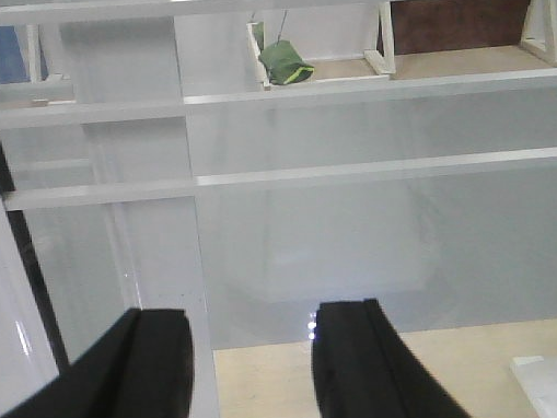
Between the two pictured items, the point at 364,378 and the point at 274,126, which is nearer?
the point at 364,378

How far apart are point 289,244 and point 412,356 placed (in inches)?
14.03

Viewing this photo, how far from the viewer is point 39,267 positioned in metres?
0.424

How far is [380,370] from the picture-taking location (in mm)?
92

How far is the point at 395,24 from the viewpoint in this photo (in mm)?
362

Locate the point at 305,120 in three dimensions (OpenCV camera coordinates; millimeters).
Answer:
(20, -64, 392)

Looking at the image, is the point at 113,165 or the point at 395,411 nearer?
the point at 395,411

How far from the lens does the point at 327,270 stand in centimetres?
47.8

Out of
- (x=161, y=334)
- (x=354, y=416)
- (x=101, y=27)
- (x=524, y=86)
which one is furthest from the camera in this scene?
(x=524, y=86)

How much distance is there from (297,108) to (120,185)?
0.142 m

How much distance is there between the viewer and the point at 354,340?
100mm

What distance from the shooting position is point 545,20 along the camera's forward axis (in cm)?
37.5

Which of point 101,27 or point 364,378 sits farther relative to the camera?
point 101,27

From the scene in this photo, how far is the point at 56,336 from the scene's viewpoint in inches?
18.32

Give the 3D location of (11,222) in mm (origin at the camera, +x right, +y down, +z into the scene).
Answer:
(-202, 10, 404)

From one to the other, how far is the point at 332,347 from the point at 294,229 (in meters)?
0.349

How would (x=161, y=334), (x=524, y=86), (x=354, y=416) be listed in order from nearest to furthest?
(x=354, y=416) → (x=161, y=334) → (x=524, y=86)

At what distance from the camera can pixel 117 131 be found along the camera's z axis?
378mm

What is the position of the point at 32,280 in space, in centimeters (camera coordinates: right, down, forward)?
(-19.7, 5.8, 42.9)

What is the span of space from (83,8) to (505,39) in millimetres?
279

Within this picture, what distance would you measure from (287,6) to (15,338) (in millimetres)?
388

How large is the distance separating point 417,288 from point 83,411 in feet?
1.497

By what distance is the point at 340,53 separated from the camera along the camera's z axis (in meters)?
0.367
